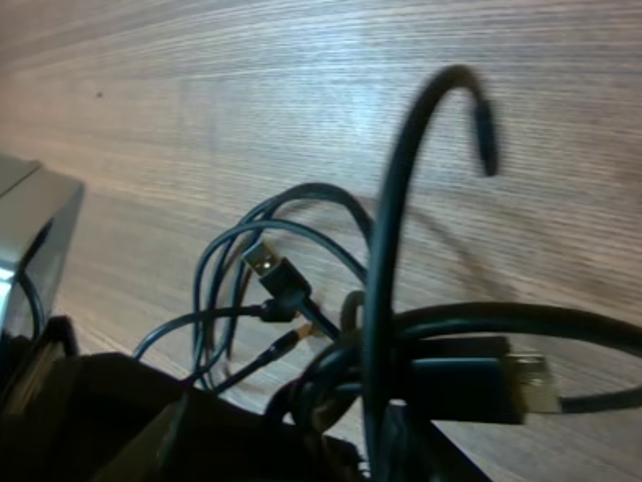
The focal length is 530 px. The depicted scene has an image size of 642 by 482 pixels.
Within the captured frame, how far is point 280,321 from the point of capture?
0.34 m

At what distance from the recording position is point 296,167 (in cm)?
33.3

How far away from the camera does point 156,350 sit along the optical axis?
0.44m

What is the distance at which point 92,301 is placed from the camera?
19.66 inches

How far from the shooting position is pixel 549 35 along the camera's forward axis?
0.24 metres

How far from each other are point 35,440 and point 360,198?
0.22 metres

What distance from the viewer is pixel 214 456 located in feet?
0.42

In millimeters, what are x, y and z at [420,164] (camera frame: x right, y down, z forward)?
(52, -40, 281)

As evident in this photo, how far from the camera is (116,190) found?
0.46 meters

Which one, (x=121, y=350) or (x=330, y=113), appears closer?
(x=330, y=113)

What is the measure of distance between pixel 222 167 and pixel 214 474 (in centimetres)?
27.7

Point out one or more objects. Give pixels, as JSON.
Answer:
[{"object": "cords", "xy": [383, 272]}]

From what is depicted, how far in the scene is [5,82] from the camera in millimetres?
589

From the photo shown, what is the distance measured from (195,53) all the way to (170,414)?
0.35m

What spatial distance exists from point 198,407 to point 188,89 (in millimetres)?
308

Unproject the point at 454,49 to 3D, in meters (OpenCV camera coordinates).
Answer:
(0.066, -0.095, 0.266)

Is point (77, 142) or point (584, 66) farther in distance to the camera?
point (77, 142)
